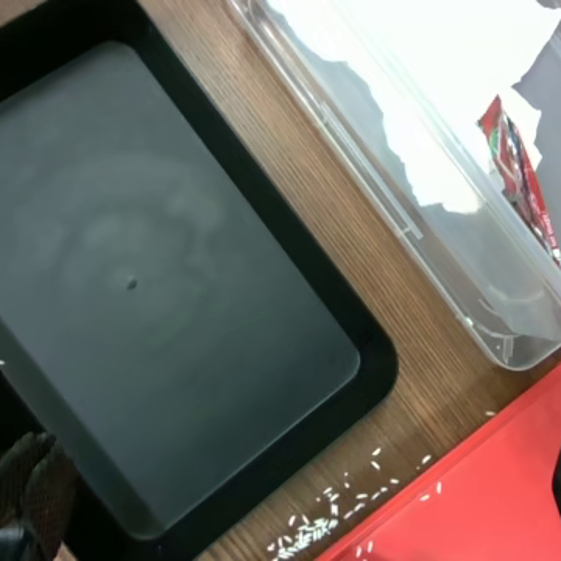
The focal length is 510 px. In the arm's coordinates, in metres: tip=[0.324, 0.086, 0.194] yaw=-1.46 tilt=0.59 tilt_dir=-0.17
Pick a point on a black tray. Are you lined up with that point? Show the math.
Black tray: pixel (27, 215)
Spot straight below the gripper: (248, 377)
Error right in the image ≈ -0.126 m
Error up in the image ≈ 0.088 m
Image right, in the arm's axes = (cos(yaw), sin(yaw)) = (cos(-1.46), sin(-1.46)) = (0.111, -0.994)
Image up, in the arm's axes = (-sin(yaw), cos(yaw)) = (0.994, 0.111)
Move = error right × image right + error up × image up = -0.126 × (0.111, -0.994) + 0.088 × (0.994, 0.111) = (0.073, 0.135) m
Goal = tip + move = (0.324, 0.086) + (0.073, 0.135) = (0.397, 0.221) m
Distance to move = √(0.073² + 0.135²) = 0.153 m
Lined up (within 0.02 m)? 0.153 ≥ 0.02, so no
